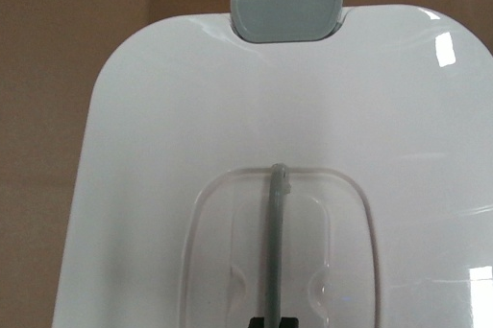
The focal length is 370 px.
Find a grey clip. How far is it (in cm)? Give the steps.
Position in the image: (305, 17)
Opposite edges: (233, 20), (339, 15)
Apparent size = √((339 - 233)² + (20 - 15)²) = 106 px
True size ≈ 5.7 cm
Depth = focal length · true size / apparent size = 370 · 5.7 / 106 = 19.9 cm
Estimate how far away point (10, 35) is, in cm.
37.3
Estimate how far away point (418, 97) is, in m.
0.193
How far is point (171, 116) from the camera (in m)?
0.197
